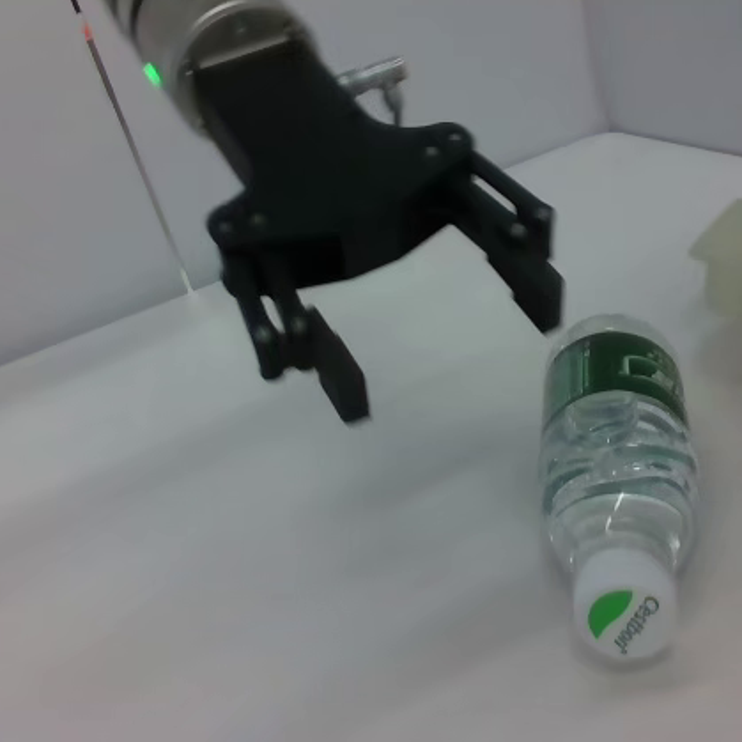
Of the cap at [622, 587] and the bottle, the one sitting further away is the bottle.
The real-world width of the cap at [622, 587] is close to 3.1 centimetres.
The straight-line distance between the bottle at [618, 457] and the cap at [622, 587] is 6.4 centimetres.
